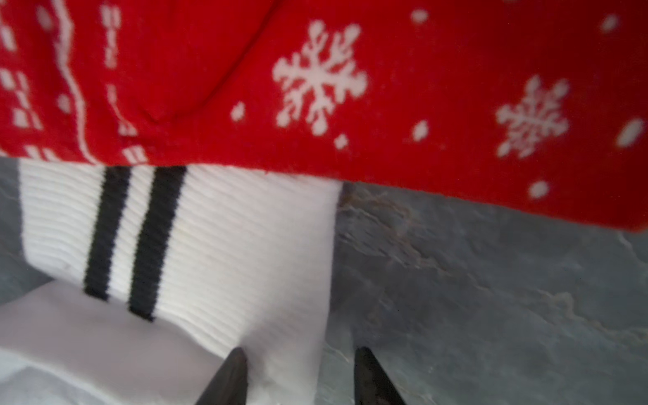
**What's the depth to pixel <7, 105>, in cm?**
I'd estimate 6.0cm.

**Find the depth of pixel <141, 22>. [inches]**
Roughly 2.4in from the viewpoint.

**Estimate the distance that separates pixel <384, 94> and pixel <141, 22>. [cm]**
About 5.7cm.

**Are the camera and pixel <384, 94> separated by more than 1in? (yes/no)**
yes

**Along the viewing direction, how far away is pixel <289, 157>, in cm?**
The camera is 6.7cm from pixel <289, 157>.

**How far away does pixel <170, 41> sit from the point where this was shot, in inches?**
2.4in from the camera.

